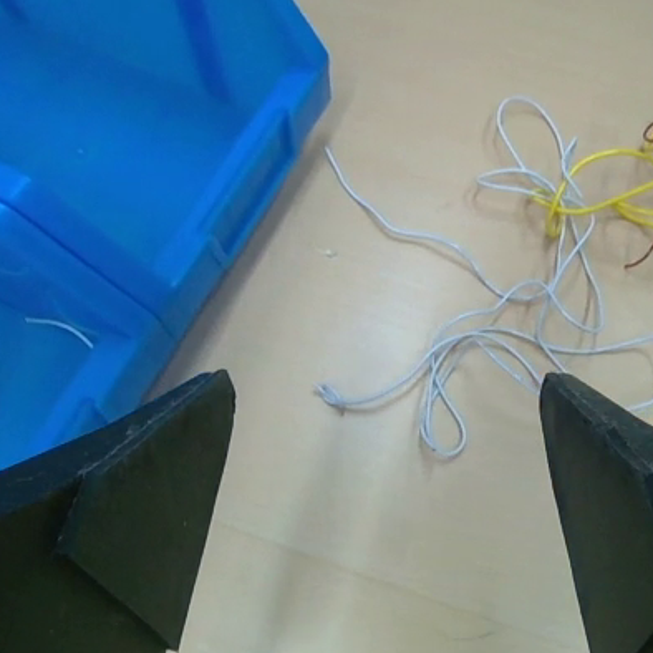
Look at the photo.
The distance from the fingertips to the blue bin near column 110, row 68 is 12 inches.
